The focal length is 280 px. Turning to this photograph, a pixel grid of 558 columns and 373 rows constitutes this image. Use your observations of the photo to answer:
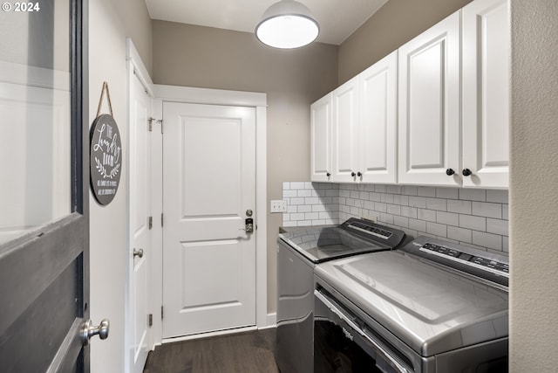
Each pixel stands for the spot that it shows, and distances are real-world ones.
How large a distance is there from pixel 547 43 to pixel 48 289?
1.04m

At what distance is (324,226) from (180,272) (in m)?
1.36

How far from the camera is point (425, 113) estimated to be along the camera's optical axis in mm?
1347

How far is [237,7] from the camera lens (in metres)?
2.16

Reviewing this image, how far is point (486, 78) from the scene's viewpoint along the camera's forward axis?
105cm

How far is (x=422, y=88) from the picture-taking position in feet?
4.49

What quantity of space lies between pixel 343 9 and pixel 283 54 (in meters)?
0.66

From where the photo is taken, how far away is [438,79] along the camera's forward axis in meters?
1.27

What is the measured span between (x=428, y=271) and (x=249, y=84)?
6.77ft

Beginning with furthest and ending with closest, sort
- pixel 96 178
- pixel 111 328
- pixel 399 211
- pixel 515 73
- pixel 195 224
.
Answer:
pixel 195 224 → pixel 399 211 → pixel 111 328 → pixel 96 178 → pixel 515 73

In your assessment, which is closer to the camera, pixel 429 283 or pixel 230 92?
pixel 429 283

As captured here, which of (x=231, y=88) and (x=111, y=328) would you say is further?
(x=231, y=88)

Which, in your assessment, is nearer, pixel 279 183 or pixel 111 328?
pixel 111 328

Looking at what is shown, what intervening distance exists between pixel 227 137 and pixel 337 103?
3.24 ft

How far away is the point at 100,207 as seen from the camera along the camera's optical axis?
117 centimetres

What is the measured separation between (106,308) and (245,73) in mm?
2090

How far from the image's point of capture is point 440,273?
1289mm

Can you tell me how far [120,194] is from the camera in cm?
146

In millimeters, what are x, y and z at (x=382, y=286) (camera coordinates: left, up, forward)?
(-428, -415, 1169)

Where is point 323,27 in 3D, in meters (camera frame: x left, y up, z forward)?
(-0.39, 1.39, 2.47)

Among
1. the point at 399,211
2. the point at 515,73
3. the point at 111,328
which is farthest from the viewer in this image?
the point at 399,211

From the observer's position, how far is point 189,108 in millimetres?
2422

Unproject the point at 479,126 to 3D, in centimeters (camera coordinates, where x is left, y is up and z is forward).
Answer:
(-77, 23, 109)
